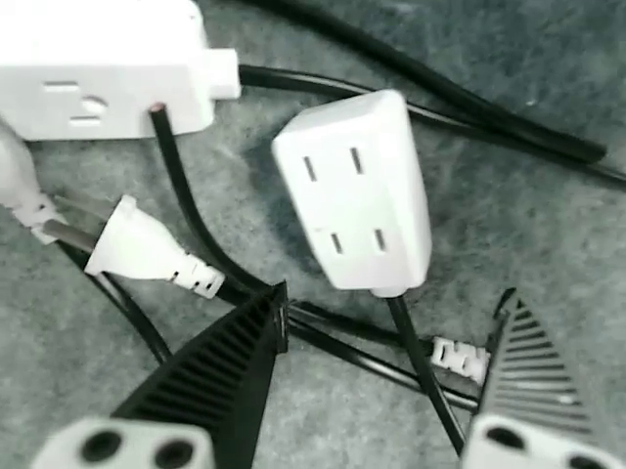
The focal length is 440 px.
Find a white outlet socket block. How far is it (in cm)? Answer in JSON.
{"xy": [352, 191], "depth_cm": 10.8}
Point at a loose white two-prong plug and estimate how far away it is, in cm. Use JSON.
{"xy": [138, 245], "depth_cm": 13.2}
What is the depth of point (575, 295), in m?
0.143
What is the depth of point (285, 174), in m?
0.111
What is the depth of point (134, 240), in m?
0.131
